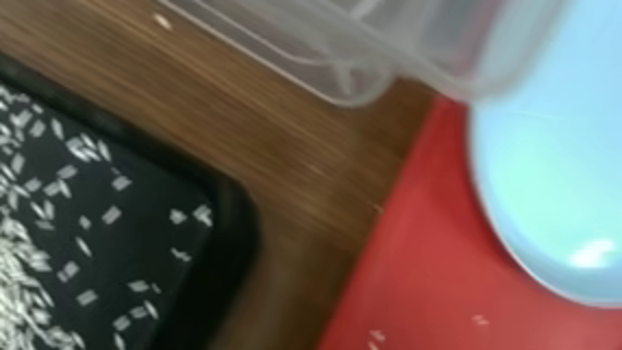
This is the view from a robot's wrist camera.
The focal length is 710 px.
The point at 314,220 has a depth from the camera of 32.1 centimetres.
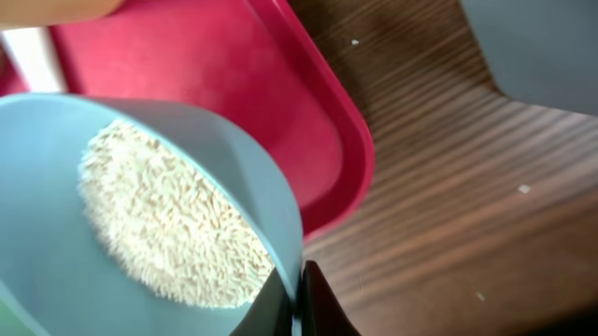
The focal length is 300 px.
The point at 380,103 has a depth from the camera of 16.7 centimetres.
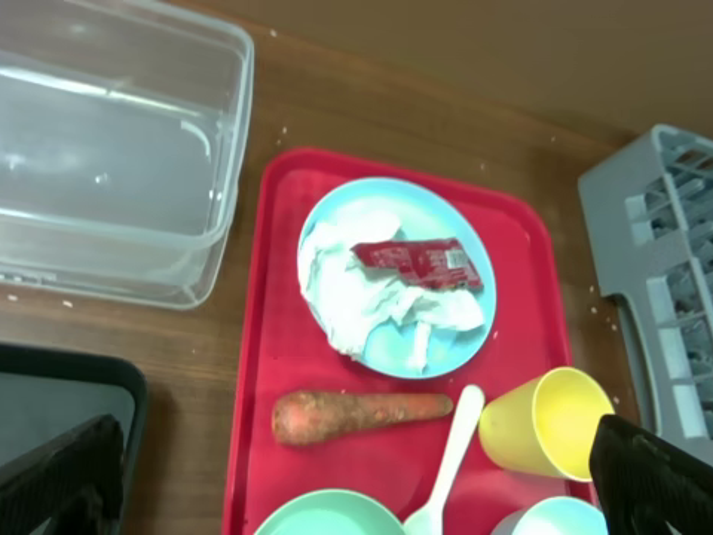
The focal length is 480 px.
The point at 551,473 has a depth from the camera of 33.2 centimetres.
